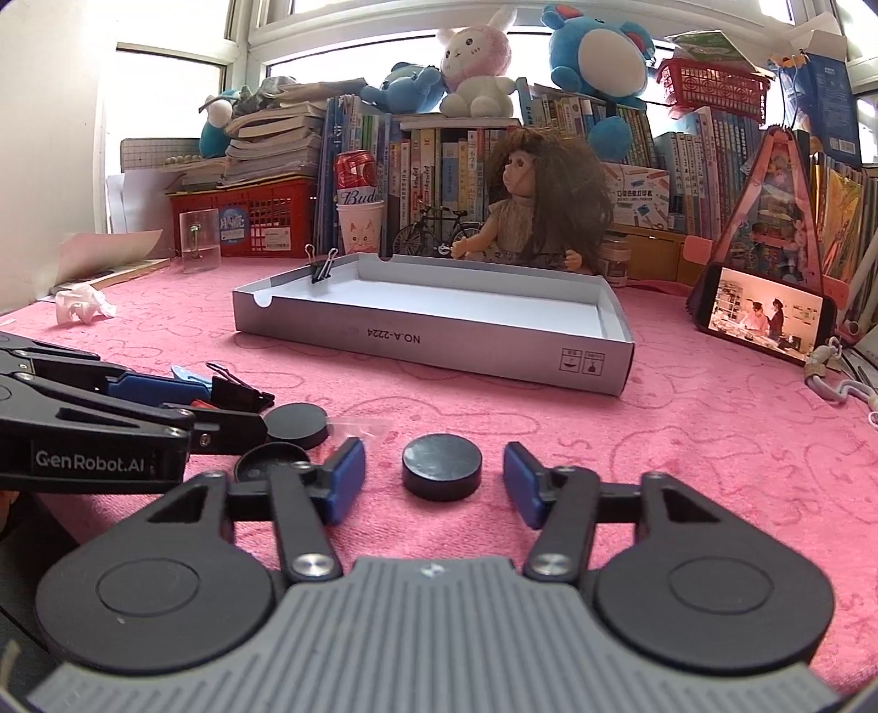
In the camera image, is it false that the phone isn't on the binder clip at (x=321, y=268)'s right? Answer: Yes
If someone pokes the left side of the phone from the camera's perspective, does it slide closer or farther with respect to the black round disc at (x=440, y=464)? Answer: Farther
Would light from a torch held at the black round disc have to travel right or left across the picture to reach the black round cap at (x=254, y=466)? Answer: Left
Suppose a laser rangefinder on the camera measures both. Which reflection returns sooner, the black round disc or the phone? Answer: The black round disc
